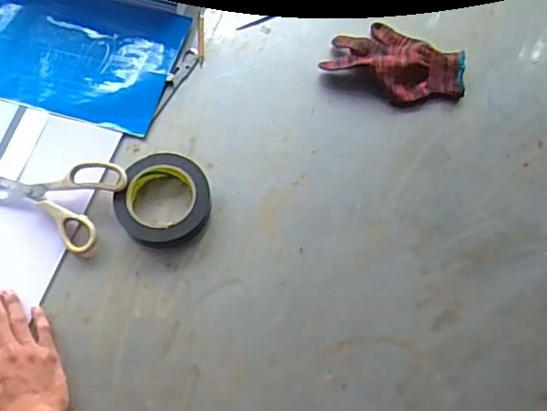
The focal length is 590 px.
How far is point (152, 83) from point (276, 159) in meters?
0.20

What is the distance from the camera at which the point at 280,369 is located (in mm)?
643

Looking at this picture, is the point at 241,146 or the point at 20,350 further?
the point at 241,146

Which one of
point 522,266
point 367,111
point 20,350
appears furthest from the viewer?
point 367,111

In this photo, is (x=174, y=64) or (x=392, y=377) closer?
(x=392, y=377)

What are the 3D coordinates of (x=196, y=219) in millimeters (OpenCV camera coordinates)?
(-91, 17, 693)

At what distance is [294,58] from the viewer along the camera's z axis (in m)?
0.80

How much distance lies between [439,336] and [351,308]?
0.10m

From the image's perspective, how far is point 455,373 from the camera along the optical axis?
64.2 cm

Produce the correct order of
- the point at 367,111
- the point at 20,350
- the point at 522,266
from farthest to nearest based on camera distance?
the point at 367,111 > the point at 522,266 > the point at 20,350

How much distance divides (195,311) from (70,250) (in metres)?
0.17

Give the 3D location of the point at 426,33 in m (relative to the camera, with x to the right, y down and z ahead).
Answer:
(0.214, -0.241, 0.819)

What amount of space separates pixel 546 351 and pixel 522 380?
0.141ft

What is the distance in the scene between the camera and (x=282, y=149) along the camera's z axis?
748 millimetres

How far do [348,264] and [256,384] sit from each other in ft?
0.56

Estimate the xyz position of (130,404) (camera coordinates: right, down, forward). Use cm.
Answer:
(-15.4, 21.3, 62.9)

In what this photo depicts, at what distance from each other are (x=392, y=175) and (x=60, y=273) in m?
0.42

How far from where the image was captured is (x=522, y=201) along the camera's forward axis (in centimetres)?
71.8

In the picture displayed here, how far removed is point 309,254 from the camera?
2.260 ft

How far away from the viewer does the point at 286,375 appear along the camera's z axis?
64.0 cm

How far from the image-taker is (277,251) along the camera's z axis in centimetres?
69.2

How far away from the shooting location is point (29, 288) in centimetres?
67.2

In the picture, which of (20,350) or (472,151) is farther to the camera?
(472,151)
